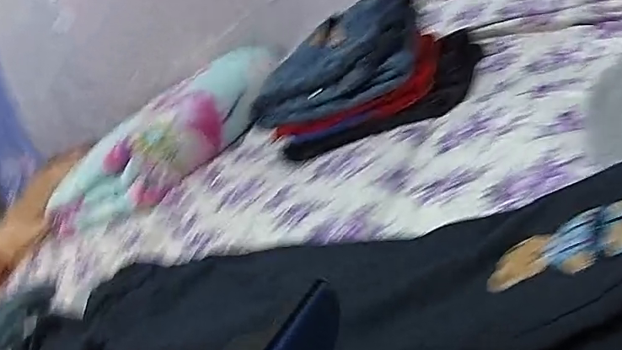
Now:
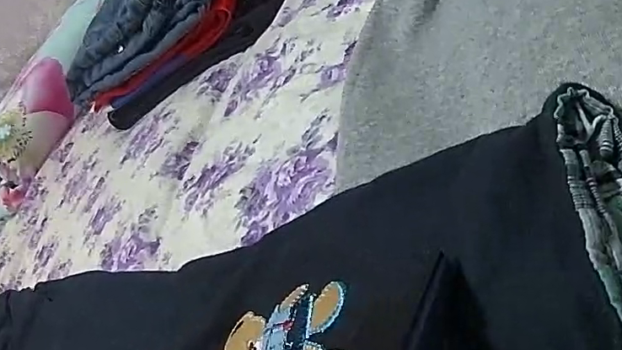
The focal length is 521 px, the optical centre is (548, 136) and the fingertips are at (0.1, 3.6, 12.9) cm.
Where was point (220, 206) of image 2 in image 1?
[462, 199]
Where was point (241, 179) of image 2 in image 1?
[482, 184]
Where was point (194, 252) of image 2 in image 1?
[442, 222]
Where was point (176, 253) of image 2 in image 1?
[417, 227]
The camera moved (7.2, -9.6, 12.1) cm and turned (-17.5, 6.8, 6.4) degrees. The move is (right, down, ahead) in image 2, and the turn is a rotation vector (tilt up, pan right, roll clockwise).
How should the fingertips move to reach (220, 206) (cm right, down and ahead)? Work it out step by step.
In image 1: (462, 199)
Lens distortion: too large to triangulate
Depth by eye ≈ 24.0 cm
Right of the camera ≈ -17.8 cm
Down from the camera ≈ 3.8 cm
From the fingertips = (right, down, depth) - fingertips = (-17.8, 3.8, 24.0) - (0.1, 3.6, 12.9) = (-17.9, 0.2, 11.1) cm
Between the fingers? no
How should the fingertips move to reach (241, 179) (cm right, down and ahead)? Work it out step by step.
In image 1: (482, 184)
Lens distortion: too large to triangulate
Depth by eye ≈ 24.8 cm
Right of the camera ≈ -16.8 cm
Down from the camera ≈ 2.3 cm
From the fingertips = (right, down, depth) - fingertips = (-16.8, 2.3, 24.8) - (0.1, 3.6, 12.9) = (-16.9, -1.3, 11.9) cm
Between the fingers? no
